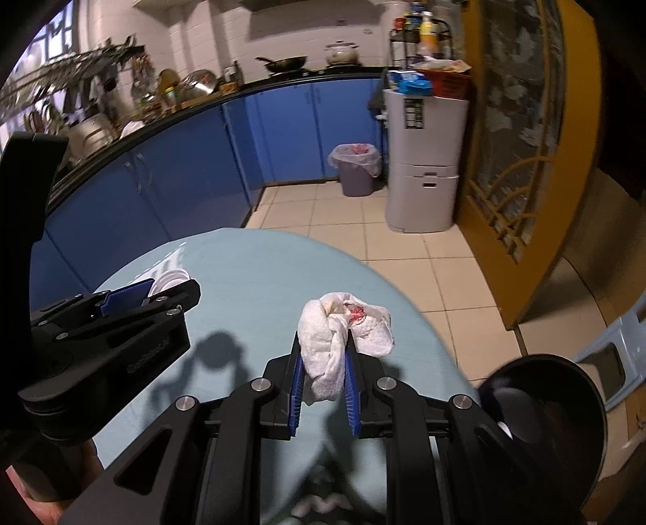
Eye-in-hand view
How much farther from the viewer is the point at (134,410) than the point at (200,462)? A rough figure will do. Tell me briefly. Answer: I'd say 105 millimeters.
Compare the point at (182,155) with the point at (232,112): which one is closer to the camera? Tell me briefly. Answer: The point at (182,155), it seems.
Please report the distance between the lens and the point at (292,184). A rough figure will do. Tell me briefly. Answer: That's 1768 millimeters.
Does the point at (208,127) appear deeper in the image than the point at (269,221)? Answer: no
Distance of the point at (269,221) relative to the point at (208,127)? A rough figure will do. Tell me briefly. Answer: Close to 672 millimeters.
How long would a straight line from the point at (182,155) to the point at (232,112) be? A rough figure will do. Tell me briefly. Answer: ~562 millimeters
